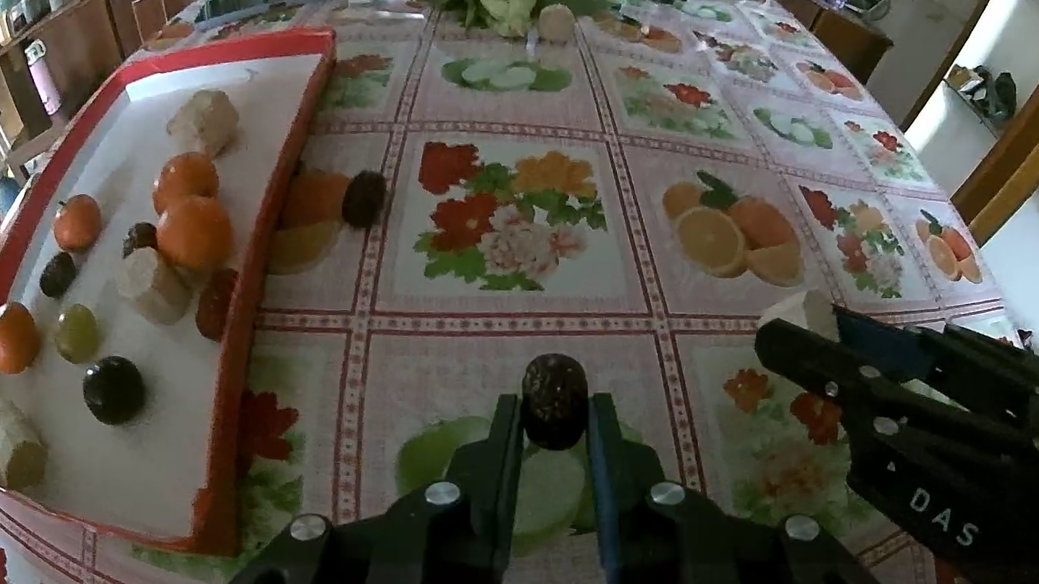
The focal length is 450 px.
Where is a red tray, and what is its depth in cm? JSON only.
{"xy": [225, 365], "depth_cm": 11.0}
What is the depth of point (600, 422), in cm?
10.5
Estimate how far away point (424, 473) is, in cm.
13.3
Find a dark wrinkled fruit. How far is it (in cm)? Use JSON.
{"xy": [554, 401], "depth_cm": 11.4}
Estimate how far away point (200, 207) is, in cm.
13.5
